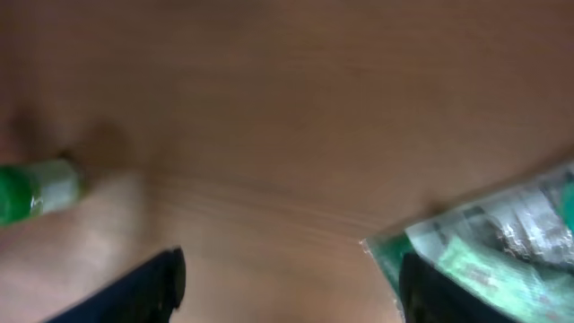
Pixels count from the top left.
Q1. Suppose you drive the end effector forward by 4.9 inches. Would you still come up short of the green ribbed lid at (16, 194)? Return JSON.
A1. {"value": true}

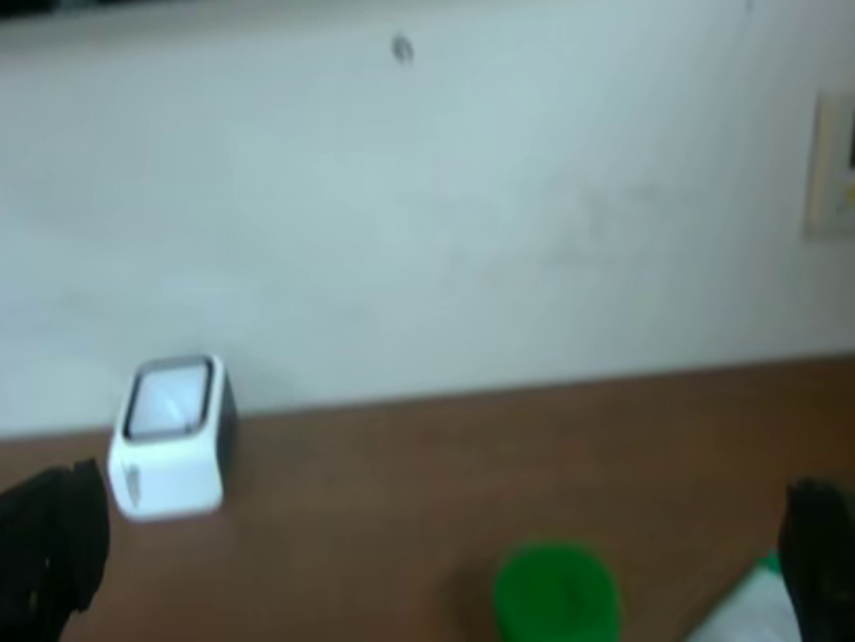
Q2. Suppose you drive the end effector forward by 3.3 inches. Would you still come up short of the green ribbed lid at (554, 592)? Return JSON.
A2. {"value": true}

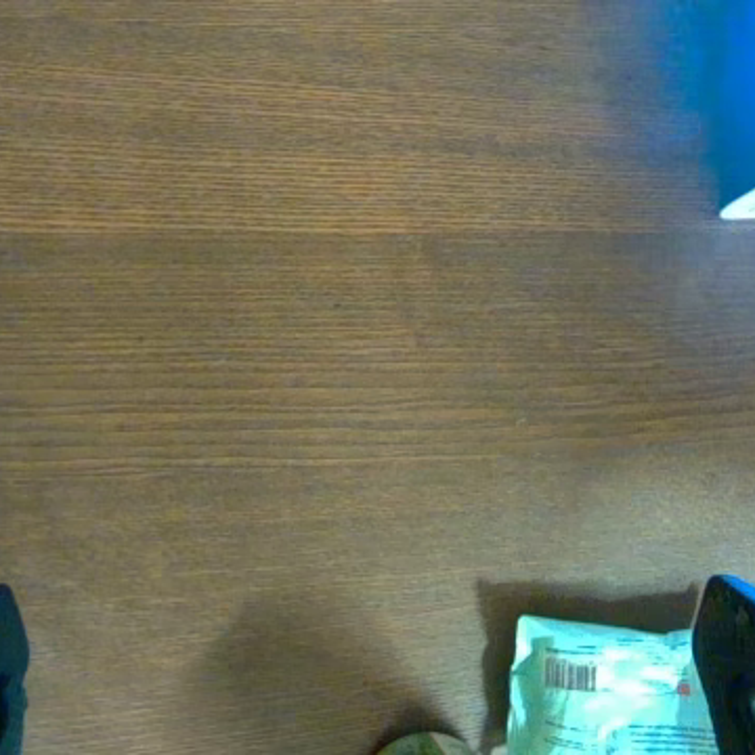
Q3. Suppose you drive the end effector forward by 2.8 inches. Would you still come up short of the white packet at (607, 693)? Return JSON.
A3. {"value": true}

